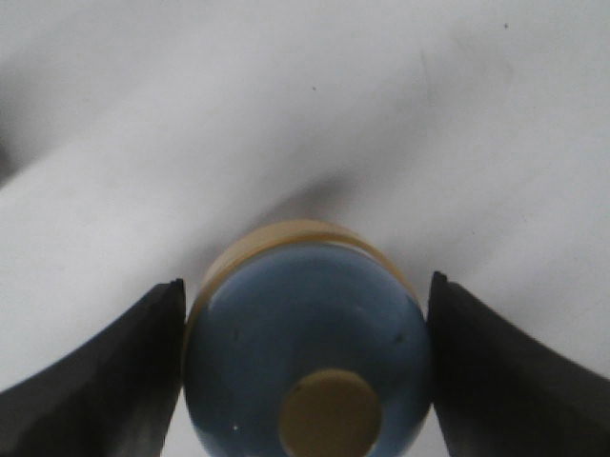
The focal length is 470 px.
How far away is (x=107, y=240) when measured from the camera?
0.576 feet

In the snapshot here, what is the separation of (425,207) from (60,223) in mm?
138

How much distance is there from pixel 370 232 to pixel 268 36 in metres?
0.086

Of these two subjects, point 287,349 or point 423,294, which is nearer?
point 287,349

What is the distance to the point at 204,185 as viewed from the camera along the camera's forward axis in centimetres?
17.8

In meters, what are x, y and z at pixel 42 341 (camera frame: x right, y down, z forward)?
(-0.097, 0.049, 0.173)

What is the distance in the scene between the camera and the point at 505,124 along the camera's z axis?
7.33 inches

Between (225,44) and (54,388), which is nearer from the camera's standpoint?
(54,388)

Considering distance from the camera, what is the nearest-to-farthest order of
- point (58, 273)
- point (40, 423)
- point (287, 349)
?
point (40, 423)
point (287, 349)
point (58, 273)

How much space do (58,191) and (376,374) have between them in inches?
5.53

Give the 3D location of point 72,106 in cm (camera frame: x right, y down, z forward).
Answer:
(-8.7, -3.8, 17.6)

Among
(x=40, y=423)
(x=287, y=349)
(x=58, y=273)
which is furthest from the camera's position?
(x=58, y=273)

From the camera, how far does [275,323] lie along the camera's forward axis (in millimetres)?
89

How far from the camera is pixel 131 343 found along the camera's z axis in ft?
0.285

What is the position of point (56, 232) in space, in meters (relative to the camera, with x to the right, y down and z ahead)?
(-0.092, 0.009, 0.174)

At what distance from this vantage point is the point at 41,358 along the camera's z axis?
0.173 metres

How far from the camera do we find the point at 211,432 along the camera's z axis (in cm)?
9.2

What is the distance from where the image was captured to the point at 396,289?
3.92 inches

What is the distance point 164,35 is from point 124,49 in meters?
0.016

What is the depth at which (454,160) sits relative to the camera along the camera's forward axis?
7.26 inches

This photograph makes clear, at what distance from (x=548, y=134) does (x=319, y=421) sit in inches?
6.13

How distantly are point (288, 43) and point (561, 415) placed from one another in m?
0.154

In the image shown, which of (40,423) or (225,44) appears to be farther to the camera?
(225,44)
